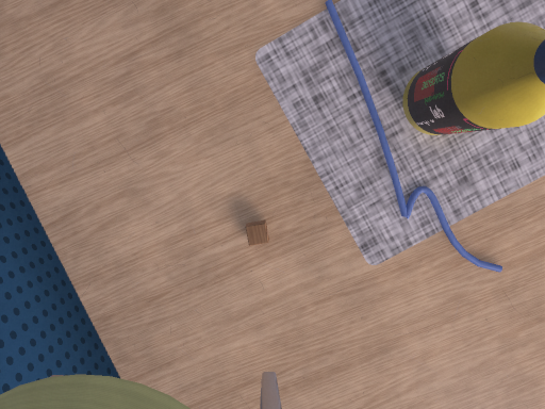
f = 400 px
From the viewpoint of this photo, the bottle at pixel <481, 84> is 25.9 cm away.
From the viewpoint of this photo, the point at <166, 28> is 39.5 cm away.
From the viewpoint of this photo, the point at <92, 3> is 39.2 cm away.
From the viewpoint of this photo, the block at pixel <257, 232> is 39.9 cm away.
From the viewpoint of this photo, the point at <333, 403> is 44.3 cm away.
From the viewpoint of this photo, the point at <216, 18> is 39.3 cm away.
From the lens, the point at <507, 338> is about 43.1 cm away.
